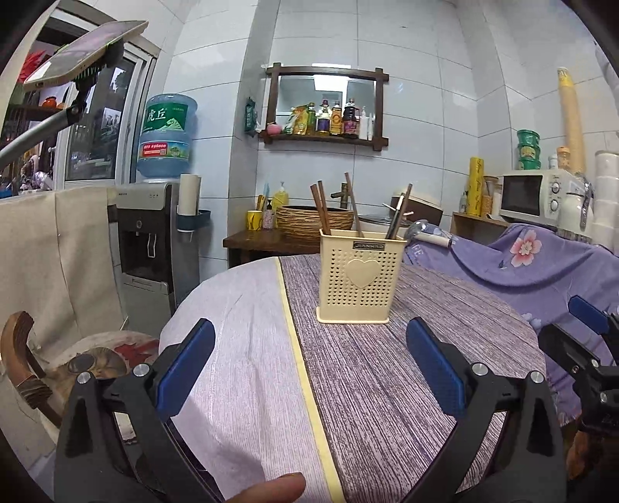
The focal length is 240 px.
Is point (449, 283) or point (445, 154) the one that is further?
point (445, 154)

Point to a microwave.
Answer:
(537, 195)

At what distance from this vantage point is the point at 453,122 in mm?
1208

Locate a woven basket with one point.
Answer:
[313,220]

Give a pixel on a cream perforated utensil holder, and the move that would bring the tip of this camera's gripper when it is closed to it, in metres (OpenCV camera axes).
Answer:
[361,277], offset (0.086, 0.009, 0.249)

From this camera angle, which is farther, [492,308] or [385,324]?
[492,308]

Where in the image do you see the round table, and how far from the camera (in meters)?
[387, 371], 0.276 meters

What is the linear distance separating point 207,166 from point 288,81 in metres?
0.802

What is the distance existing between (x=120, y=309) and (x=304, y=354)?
3.526ft

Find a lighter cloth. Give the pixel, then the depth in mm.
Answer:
(231, 329), 355 mm

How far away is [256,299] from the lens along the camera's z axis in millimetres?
469

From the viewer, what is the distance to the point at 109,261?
0.796 metres

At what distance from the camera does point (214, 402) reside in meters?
0.204

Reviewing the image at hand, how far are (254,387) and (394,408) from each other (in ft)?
0.530

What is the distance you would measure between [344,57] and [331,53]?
92 millimetres

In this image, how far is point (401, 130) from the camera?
1268 mm

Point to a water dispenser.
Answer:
[154,240]

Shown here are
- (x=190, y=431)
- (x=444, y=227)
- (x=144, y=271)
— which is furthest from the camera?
(x=444, y=227)

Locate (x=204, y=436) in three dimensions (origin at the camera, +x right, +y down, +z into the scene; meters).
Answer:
(-0.102, 0.182, 0.162)

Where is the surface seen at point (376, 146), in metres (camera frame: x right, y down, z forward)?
(0.391, -0.608, 1.265)

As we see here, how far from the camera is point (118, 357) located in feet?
1.088

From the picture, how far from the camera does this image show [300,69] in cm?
117.8

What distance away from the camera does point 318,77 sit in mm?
1227
